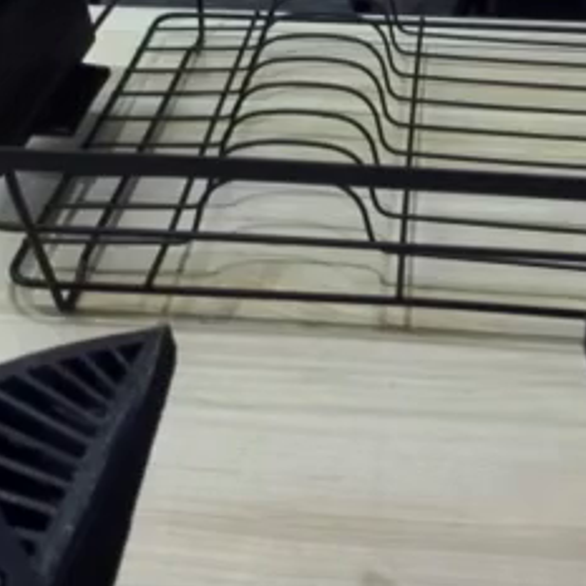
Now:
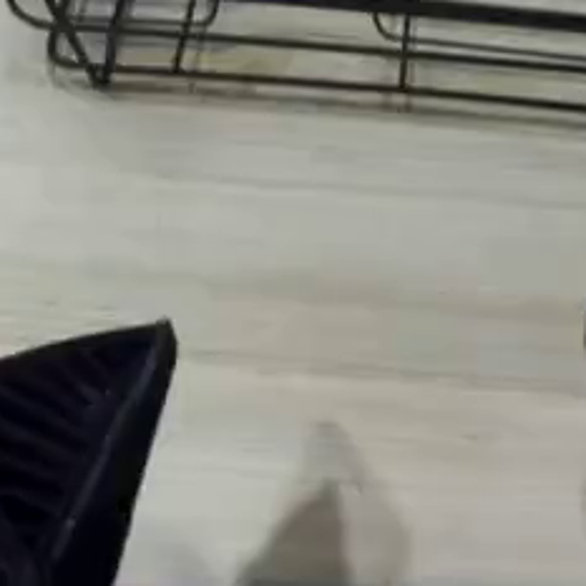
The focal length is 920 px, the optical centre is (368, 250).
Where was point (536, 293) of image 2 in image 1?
[574, 522]
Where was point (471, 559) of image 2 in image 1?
out of view
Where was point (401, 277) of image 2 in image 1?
[404, 507]
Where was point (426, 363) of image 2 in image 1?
out of view
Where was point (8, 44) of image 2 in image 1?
out of view
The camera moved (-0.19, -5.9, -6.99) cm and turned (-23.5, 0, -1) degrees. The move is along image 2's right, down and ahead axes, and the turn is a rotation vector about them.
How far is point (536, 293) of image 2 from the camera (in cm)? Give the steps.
In image 1: (574, 522)
Lens distortion: small
With the camera's turn undone = (574, 522) rotated by (23.5, 0, 1) degrees = (566, 140)
Disparity in y = 140 - 293 = -153 px
Pixels from centre = 140 - 250 = -110 px
Depth = (focal length * move down - pixels from centre * move ahead) / disparity = (920 * (-5.9) - (-110) * (-6.99)) / (-153) = (-5428 - 768.9) / (-153) = -6196.9 / (-153) = 40.5 cm
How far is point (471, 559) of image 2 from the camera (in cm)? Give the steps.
In image 1: out of view, so can't triangulate
Estimated depth ~ 36.0 cm
